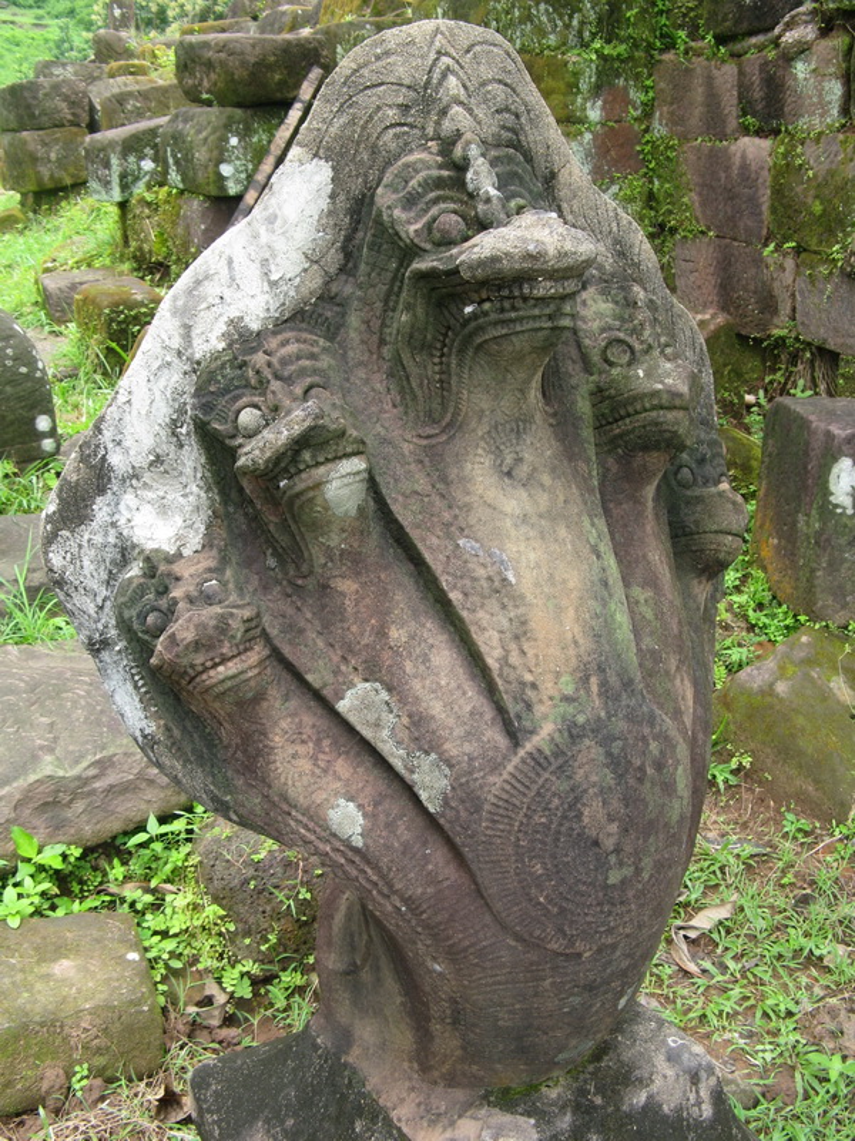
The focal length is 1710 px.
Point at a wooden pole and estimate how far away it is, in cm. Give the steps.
Location: (278, 146)
Edge pixels: (230, 228), (319, 69)
Apparent size = sqrt((319 - 230)^2 + (228 - 69)^2) = 182 px
True size: about 40.1 cm
Distance = focal length * true size / apparent size = 1710 * 40.1 / 182 = 376.8 cm
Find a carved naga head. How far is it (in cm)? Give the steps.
Location: (423, 561)
Edge pixels: (372, 39), (483, 1083)
Apparent size = sqrt((483 - 372)^2 + (1083 - 39)^2) = 1050 px
True size: about 117.9 cm
Distance = focal length * true size / apparent size = 1710 * 117.9 / 1050 = 192.0 cm
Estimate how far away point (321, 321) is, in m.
1.924
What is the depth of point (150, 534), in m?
1.936
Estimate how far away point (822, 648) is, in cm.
283.3
